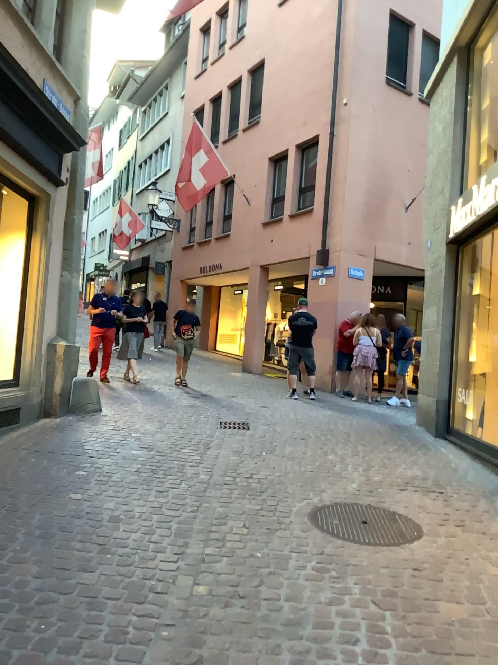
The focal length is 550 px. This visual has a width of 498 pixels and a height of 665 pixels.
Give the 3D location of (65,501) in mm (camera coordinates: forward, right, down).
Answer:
(3510, -1168, 1121)

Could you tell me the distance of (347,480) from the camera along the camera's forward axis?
14.7ft

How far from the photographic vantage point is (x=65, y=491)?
12.1ft

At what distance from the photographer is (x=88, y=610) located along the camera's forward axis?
7.58 ft

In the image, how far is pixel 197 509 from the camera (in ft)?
11.9

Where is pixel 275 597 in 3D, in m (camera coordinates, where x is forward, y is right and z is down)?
(2.53, 0.12, 1.25)

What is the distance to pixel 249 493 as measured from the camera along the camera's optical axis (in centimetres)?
400

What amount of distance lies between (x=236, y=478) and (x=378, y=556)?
1.54 metres

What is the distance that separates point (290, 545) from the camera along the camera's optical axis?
3127 millimetres

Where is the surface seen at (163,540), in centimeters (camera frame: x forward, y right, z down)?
(308, -47, 120)

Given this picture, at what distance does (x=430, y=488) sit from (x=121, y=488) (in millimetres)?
2400

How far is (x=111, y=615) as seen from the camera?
230 cm

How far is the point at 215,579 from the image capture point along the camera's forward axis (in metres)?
2.67

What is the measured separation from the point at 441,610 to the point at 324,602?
1.73 feet

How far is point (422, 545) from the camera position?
3240 mm
